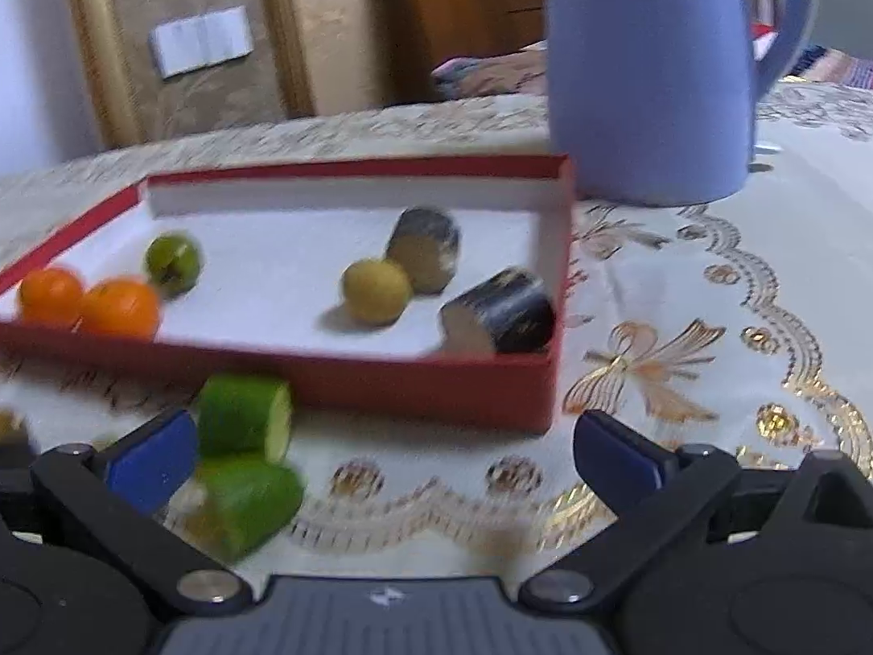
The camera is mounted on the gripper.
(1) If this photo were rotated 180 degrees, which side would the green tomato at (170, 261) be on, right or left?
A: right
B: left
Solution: A
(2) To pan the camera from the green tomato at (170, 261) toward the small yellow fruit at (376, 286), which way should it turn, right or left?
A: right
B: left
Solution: A
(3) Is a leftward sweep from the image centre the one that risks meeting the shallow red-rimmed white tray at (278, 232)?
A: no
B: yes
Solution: B
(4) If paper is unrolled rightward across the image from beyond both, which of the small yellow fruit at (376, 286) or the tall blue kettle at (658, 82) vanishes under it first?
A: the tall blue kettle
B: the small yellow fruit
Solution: B
